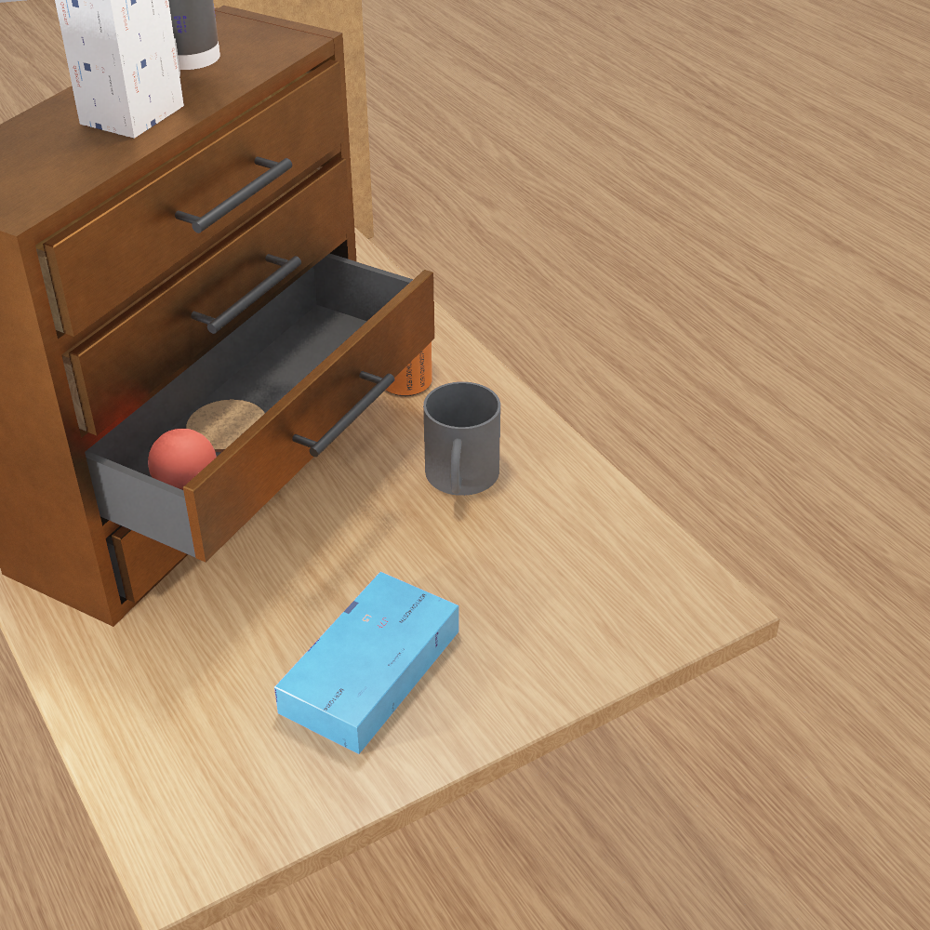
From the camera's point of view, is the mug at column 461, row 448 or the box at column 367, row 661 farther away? The mug
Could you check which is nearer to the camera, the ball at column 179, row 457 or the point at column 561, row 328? The ball at column 179, row 457
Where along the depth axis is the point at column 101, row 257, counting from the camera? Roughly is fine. 1.2 m
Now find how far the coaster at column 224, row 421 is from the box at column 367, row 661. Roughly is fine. 0.3 m
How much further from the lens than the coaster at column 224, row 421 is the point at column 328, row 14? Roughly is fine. 1.4 m
